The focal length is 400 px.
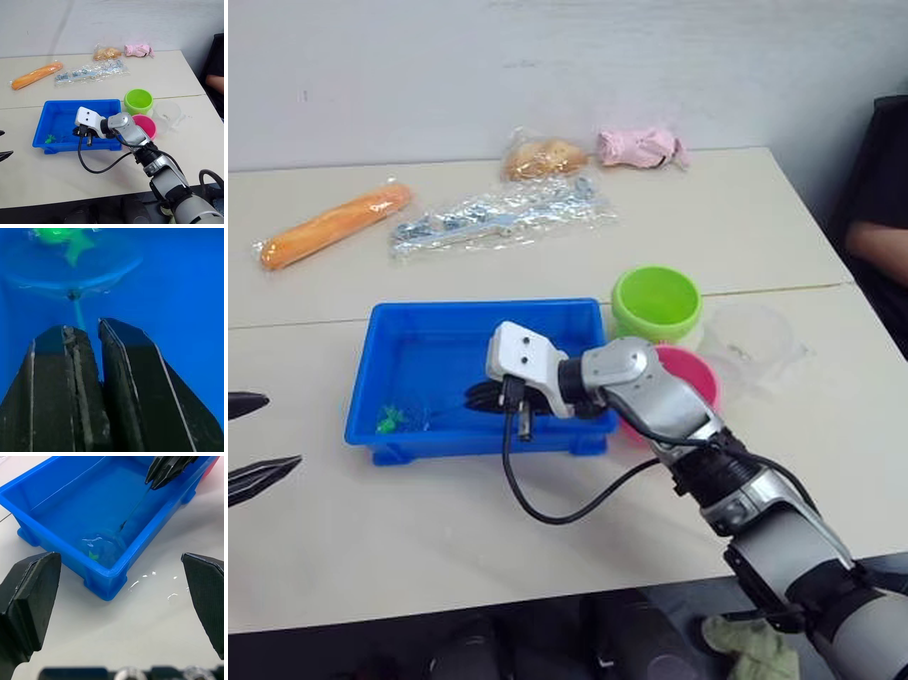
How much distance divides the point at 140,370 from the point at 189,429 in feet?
0.04

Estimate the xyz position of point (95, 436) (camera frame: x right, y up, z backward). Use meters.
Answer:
(-0.003, -0.015, -0.063)

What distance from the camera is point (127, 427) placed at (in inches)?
2.56

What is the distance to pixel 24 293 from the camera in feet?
0.60

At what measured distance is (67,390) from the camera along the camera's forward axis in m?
0.07

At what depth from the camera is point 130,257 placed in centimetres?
20.6

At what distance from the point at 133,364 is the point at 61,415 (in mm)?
17

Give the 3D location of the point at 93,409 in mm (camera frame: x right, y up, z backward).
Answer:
(-3, -11, -66)

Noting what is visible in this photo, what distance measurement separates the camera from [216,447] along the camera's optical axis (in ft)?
0.20

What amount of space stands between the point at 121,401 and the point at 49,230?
0.15m

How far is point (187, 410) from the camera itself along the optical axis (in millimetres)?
66

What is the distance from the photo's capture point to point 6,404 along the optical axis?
0.213 ft

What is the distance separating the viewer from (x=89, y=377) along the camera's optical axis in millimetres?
71

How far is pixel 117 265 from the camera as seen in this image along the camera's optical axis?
0.20 meters

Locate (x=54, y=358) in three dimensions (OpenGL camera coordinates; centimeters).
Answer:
(-1.0, -0.3, -7.1)

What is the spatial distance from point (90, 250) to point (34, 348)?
0.449 ft
